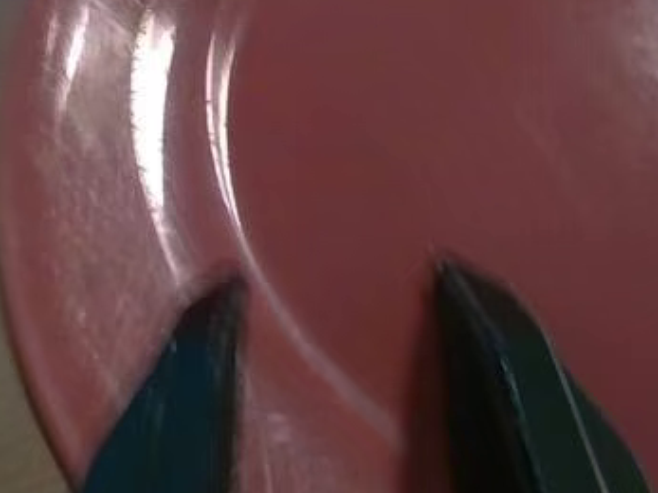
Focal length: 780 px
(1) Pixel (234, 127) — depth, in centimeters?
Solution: In this image, the depth of pixel (234, 127) is roughly 12.5 cm.
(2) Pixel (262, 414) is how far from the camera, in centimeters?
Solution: The range from the camera to pixel (262, 414) is 10.5 cm.
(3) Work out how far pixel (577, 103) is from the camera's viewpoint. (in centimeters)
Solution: The camera is separated from pixel (577, 103) by 12.2 cm.
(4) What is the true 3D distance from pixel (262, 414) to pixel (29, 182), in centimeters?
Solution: The distance separating pixel (262, 414) and pixel (29, 182) is roughly 4.7 cm.
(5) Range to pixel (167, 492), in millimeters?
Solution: The camera is separated from pixel (167, 492) by 73 mm.
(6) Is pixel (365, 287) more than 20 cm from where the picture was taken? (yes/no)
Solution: No.
